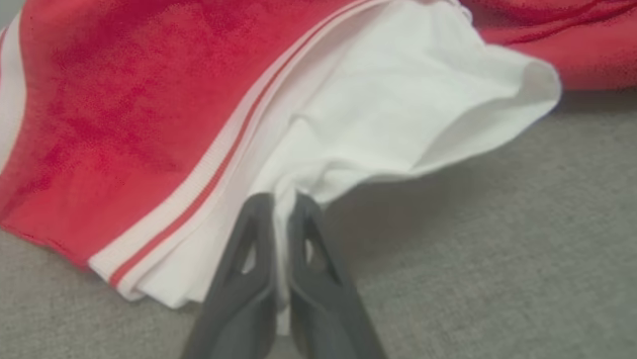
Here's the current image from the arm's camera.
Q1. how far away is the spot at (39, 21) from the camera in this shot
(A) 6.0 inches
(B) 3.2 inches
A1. A

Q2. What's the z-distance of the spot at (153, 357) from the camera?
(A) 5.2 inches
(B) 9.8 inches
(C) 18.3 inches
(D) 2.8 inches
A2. A

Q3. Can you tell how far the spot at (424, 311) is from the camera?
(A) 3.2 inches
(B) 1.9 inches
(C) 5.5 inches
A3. C

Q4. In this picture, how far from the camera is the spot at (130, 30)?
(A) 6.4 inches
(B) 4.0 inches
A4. A

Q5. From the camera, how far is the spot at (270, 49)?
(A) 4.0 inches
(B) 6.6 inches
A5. B

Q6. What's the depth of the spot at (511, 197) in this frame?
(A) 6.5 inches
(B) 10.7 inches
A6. A

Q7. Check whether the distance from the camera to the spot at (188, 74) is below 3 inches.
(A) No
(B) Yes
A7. A

